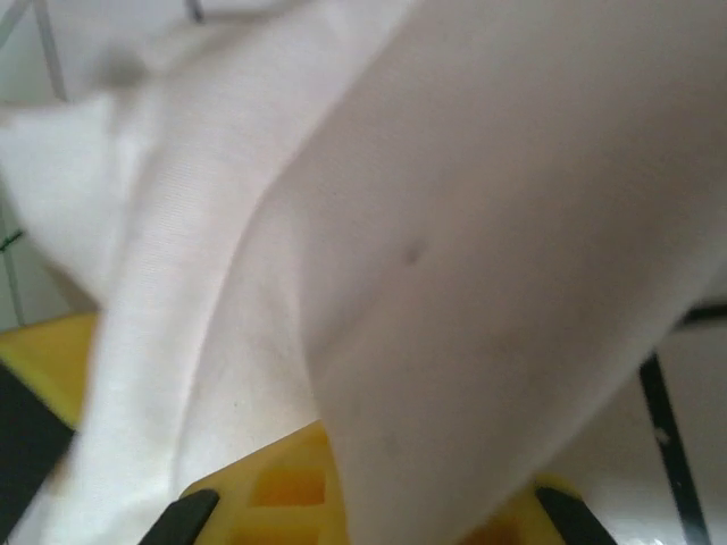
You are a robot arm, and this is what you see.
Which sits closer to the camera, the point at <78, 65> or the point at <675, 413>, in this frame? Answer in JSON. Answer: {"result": "point at <675, 413>"}
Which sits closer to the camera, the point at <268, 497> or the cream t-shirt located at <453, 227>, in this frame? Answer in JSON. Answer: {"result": "point at <268, 497>"}
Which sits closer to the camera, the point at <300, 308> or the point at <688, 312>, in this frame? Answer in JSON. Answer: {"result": "point at <688, 312>"}
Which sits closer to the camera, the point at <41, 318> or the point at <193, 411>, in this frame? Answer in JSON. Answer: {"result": "point at <193, 411>"}
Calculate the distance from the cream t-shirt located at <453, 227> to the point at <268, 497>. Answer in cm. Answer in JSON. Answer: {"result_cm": 6.3}
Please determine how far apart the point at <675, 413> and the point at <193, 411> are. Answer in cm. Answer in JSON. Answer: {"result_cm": 11.9}
